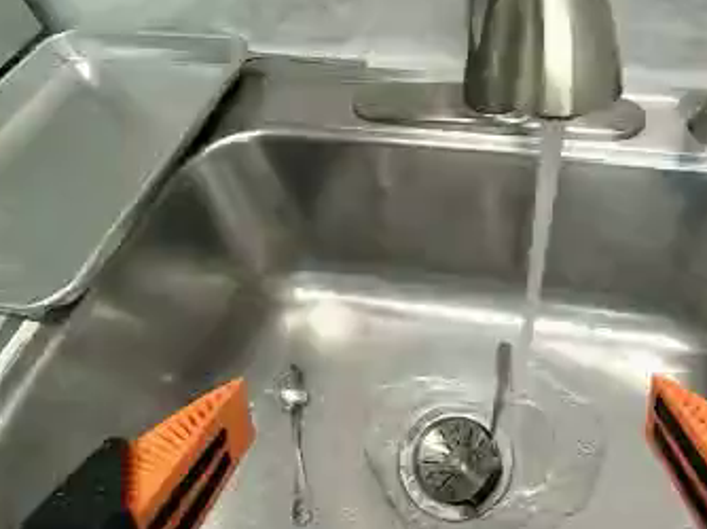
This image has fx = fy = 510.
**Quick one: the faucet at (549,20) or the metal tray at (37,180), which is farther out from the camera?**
I think the metal tray.

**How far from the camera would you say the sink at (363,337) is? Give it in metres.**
It's 0.585 meters away.

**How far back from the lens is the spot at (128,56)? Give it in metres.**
Roughly 0.603 meters.

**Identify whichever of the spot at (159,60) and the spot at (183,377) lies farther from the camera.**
It's the spot at (159,60).

